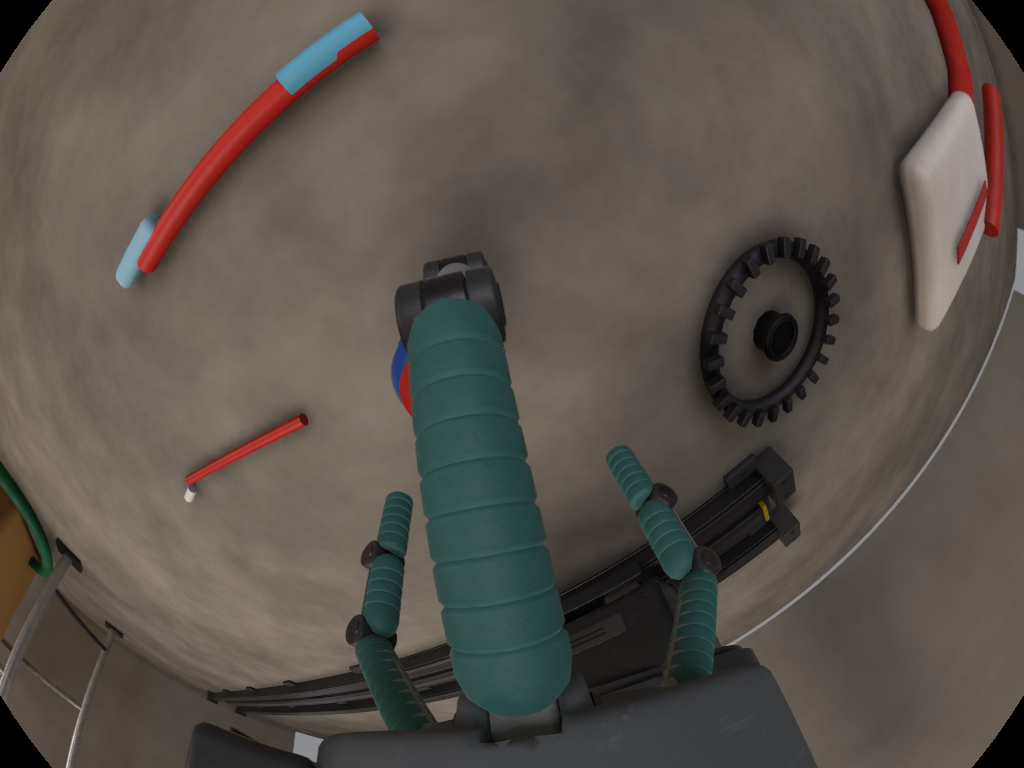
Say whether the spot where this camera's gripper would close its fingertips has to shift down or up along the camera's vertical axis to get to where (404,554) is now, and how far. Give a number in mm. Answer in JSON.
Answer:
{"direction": "down", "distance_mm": 62}

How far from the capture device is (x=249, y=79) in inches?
6.81

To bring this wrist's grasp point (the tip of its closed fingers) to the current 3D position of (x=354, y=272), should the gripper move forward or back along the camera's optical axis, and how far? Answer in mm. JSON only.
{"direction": "forward", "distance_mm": 99}

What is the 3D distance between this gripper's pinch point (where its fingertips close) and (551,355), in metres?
0.170

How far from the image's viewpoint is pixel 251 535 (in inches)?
15.71

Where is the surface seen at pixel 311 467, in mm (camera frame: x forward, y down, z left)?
(356, 94, 226)

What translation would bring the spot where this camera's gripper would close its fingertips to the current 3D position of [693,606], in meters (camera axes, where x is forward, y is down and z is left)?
(-0.077, 0.056, -0.071)

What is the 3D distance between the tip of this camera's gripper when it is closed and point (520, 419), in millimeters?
186

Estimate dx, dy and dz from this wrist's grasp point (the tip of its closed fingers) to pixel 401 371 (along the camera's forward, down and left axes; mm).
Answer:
(15, -27, 52)

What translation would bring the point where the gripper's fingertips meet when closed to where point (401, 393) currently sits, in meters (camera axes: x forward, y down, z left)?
(0.010, -0.016, 0.050)

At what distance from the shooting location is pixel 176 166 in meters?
0.190

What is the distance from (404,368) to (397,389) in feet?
0.080

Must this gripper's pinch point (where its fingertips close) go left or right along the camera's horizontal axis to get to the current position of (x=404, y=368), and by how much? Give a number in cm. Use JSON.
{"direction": "left", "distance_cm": 4.7}

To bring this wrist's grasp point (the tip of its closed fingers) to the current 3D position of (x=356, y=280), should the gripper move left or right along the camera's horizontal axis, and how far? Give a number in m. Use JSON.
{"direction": "left", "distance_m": 0.123}

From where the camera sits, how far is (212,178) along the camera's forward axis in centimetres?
19.4

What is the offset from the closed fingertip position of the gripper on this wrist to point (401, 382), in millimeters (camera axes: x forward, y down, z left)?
(7, -21, 50)

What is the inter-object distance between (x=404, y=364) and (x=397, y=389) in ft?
0.063

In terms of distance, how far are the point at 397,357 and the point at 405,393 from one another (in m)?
0.022

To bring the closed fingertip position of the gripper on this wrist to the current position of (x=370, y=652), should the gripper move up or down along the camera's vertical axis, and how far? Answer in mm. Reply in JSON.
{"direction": "down", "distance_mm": 79}

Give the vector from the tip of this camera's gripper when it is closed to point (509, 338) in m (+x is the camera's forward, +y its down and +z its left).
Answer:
(0.145, -0.061, -0.006)
